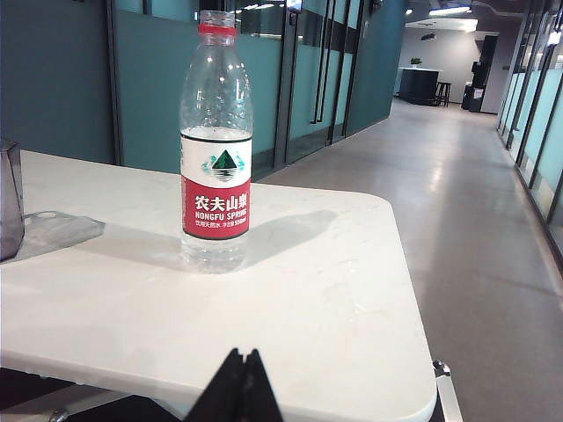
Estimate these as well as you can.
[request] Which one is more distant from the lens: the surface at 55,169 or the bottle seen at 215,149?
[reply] The surface at 55,169.
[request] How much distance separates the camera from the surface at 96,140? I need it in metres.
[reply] 2.054 m.
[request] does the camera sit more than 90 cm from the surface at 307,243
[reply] No.
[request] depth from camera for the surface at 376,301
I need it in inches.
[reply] 14.2 in.
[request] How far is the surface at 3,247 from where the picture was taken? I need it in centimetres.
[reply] 36.7 cm.
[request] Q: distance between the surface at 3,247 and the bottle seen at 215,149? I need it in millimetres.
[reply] 220 mm.
